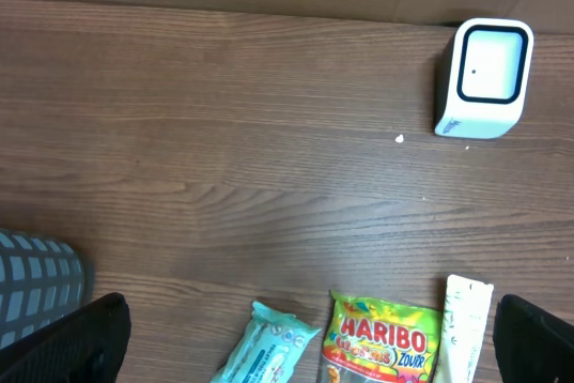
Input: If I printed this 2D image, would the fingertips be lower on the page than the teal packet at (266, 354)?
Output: No
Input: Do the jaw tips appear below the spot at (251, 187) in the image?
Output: Yes
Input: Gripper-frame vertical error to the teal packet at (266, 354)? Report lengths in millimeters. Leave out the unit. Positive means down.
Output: 263
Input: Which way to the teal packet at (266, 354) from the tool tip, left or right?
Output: left
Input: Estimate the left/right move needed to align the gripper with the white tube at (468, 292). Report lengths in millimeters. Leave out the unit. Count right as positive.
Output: 187
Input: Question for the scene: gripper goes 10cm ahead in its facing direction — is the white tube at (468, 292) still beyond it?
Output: Yes
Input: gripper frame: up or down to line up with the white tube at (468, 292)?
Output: down
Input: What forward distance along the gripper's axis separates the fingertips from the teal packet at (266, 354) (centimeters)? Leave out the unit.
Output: 19.8
